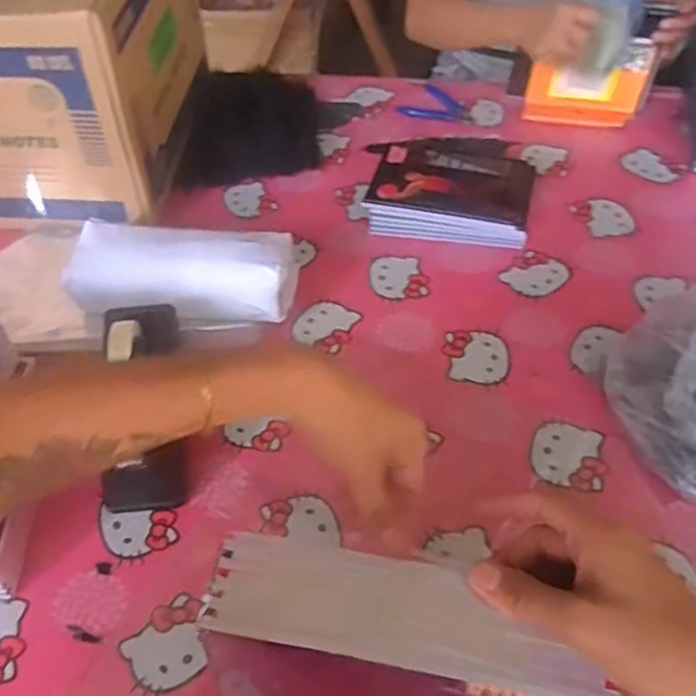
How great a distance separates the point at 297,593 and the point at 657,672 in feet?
0.566

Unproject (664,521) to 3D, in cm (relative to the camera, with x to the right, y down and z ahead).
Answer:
(29.3, 16.5, 67.8)

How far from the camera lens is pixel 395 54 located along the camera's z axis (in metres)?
2.288

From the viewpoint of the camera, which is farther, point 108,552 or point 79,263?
point 79,263

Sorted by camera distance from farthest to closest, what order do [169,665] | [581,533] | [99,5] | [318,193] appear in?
[318,193] > [99,5] > [169,665] > [581,533]

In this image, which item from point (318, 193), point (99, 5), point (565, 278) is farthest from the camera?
point (318, 193)

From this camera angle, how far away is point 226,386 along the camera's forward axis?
0.378 meters

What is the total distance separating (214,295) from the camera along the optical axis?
756 mm

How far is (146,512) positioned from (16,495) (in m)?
0.361

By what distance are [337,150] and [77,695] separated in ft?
2.735

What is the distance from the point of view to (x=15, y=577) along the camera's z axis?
618 millimetres

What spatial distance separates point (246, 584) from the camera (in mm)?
366

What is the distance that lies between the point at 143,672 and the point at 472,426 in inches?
16.06

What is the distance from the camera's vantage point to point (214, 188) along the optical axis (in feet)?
3.338

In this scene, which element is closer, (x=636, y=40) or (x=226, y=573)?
(x=226, y=573)

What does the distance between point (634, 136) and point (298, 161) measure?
20.67 inches

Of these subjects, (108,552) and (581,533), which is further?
(108,552)

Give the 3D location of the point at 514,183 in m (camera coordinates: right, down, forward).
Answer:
(0.223, -0.223, 0.994)

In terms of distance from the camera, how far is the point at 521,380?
79.0 centimetres

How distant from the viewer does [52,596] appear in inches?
23.82

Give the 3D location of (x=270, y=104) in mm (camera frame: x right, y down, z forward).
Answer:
(-122, -367, 1066)

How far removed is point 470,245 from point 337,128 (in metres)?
0.339

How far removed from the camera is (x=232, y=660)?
56.4cm
